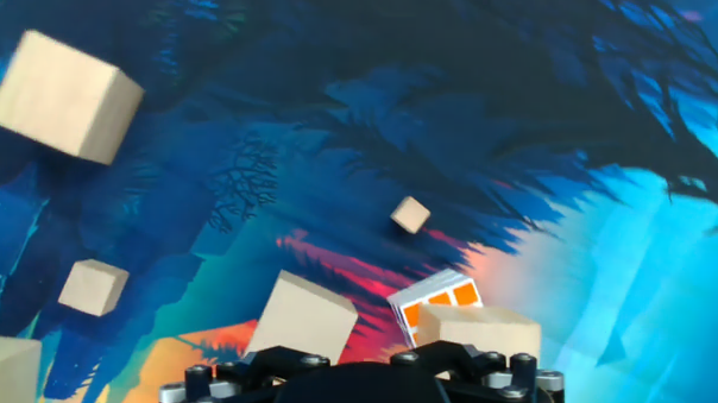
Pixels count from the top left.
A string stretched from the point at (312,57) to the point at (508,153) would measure 17.3 cm.
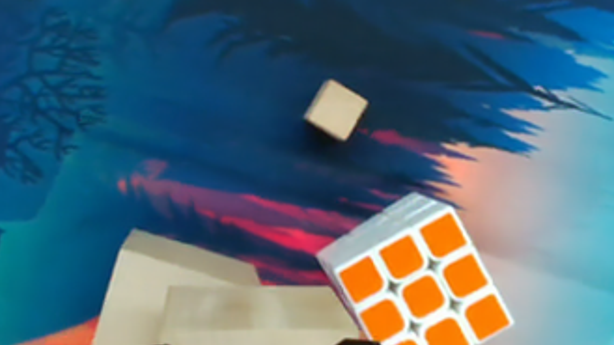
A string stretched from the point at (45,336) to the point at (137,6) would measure 15.7 cm.
